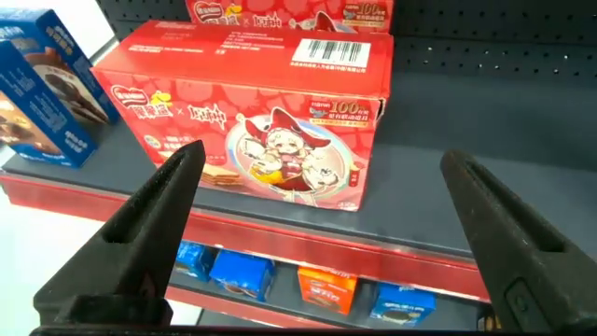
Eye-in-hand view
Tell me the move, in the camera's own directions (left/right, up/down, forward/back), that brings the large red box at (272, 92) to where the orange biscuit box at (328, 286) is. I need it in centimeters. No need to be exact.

7cm to the right, 25cm down, 33cm forward

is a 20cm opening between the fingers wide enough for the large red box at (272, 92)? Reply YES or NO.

YES

